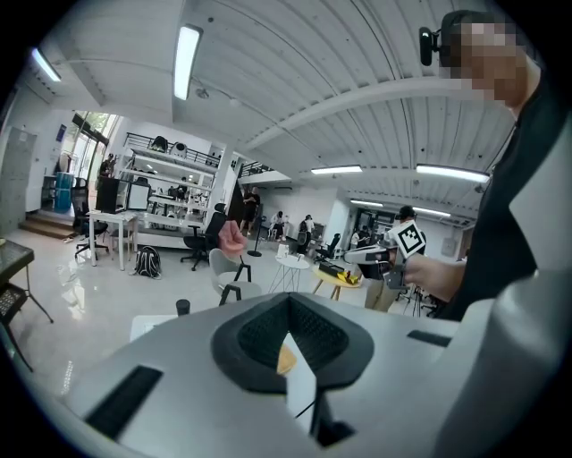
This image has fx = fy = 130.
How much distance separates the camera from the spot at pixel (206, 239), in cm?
205.7 cm
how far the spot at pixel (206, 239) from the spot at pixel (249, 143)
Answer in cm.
244.9 cm
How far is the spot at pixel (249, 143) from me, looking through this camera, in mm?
2927 mm
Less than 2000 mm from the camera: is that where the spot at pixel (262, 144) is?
no
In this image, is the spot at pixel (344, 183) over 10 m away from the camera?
no
